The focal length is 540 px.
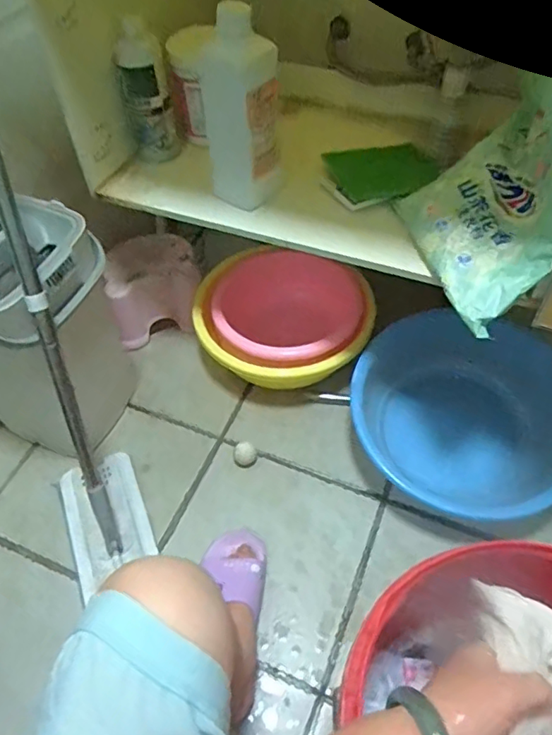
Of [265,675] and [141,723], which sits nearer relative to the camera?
[141,723]

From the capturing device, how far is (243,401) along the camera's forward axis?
1018 mm

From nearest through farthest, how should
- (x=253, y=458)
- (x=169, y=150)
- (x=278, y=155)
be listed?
(x=278, y=155)
(x=169, y=150)
(x=253, y=458)

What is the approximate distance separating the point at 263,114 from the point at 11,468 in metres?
0.711

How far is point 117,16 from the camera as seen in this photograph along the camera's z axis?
74.3 cm

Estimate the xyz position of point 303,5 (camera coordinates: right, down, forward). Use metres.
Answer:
(0.047, -0.610, 0.910)

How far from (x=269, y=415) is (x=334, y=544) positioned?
0.864 ft

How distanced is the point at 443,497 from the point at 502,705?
1.584 feet

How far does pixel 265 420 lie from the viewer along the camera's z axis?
994mm

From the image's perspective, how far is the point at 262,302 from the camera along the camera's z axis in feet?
3.787

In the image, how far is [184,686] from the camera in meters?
0.316

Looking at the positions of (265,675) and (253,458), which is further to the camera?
(253,458)

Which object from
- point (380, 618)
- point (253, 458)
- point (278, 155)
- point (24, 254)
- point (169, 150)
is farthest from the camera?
point (253, 458)

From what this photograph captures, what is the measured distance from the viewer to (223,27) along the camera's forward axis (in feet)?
2.031

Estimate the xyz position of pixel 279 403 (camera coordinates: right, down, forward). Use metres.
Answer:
(0.007, 0.068, 1.016)

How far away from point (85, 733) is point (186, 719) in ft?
0.186

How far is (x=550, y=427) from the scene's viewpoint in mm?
897

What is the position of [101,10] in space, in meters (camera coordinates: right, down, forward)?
(-0.230, -0.469, 0.710)

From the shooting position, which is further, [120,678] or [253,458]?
[253,458]

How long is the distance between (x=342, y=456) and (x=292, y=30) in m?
0.738

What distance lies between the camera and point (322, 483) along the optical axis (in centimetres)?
91.9

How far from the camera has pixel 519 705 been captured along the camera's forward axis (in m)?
0.342

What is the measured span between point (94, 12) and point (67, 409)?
520 mm
